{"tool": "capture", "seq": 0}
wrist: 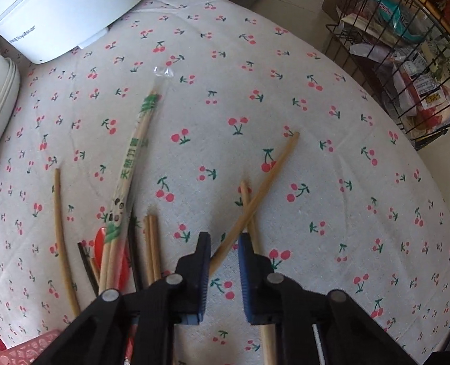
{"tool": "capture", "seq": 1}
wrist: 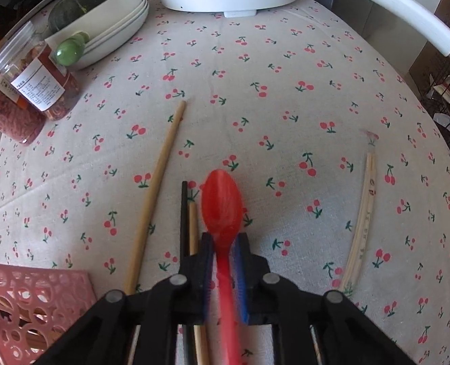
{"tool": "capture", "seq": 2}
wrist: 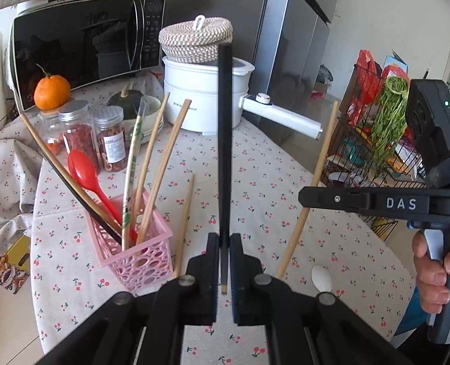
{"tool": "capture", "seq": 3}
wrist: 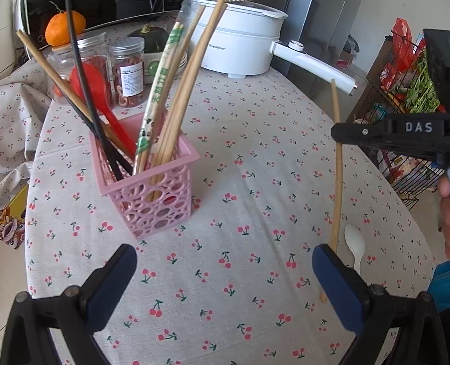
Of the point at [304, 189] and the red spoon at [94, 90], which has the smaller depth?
the red spoon at [94, 90]
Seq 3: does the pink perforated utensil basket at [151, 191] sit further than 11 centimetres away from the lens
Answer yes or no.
yes
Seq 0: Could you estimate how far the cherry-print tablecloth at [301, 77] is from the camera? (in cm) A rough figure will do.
approx. 16 centimetres
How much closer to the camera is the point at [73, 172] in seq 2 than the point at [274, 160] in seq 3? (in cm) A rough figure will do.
14 centimetres
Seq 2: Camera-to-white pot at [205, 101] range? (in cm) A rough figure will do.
approx. 44 centimetres
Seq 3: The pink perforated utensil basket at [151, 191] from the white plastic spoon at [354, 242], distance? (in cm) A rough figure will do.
approx. 26 centimetres
